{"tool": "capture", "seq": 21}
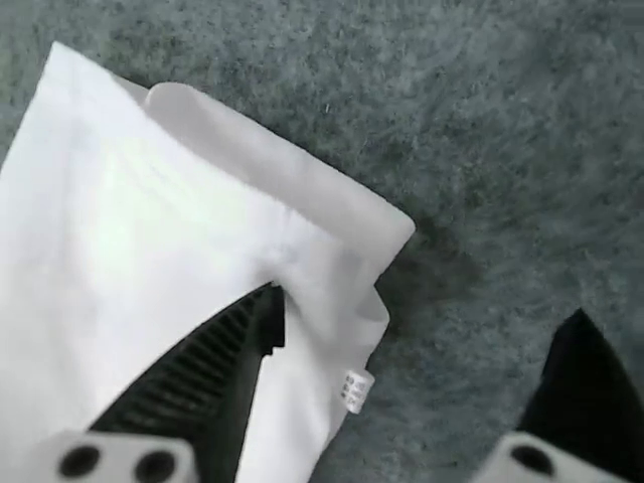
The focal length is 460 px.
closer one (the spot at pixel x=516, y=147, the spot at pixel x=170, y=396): the spot at pixel x=170, y=396
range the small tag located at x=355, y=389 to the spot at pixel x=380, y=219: 5.4 cm
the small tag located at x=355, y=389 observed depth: 14.4 cm
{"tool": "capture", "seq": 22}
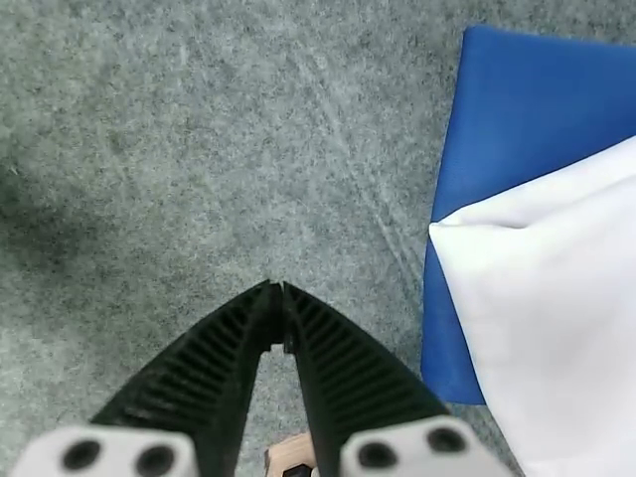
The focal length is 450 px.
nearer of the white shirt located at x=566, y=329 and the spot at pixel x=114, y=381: the white shirt located at x=566, y=329
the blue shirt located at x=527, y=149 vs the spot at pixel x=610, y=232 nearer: the spot at pixel x=610, y=232
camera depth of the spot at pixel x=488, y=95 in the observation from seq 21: 14.5 cm
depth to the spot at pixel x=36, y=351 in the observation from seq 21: 19.2 cm
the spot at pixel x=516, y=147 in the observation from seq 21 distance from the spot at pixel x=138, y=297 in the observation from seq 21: 14.0 cm
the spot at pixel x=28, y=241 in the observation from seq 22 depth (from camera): 24.2 cm
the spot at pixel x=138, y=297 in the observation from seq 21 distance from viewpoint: 16.9 cm
